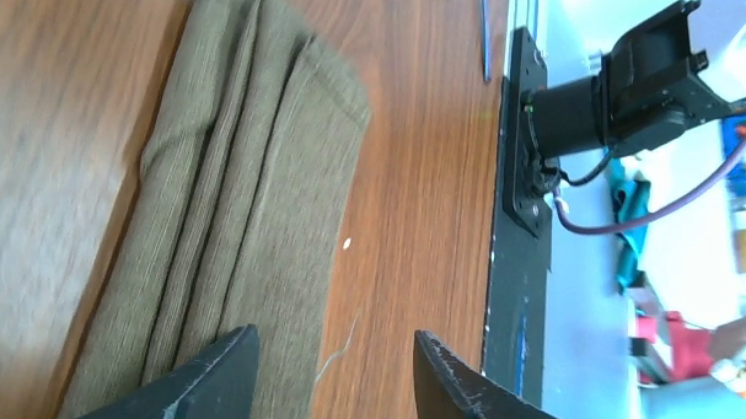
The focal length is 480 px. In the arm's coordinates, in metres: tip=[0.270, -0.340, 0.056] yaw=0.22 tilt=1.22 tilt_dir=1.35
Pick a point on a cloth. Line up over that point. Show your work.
Cloth: at (250, 157)
Where the gripper would land: (277, 339)
Offset right in the picture: about -0.017 m
Offset up in the picture: about 0.060 m
Picture right, in the arm's axes = (cos(yaw), sin(yaw)) = (cos(0.22), sin(0.22)) = (0.976, 0.218)
Picture up, in the arm's axes = (-sin(yaw), cos(yaw)) = (-0.218, 0.976)
Move = offset right * picture right + offset up * picture up = -0.017 * (0.976, 0.218) + 0.060 * (-0.218, 0.976) = (-0.030, 0.055) m
Target = tip + move = (0.270, -0.340) + (-0.030, 0.055) = (0.240, -0.285) m
Distance to move = sqrt((-0.030)^2 + 0.055^2) = 0.063 m
Lined up before the move (within 0.02 m)? 0.063 >= 0.02, so no
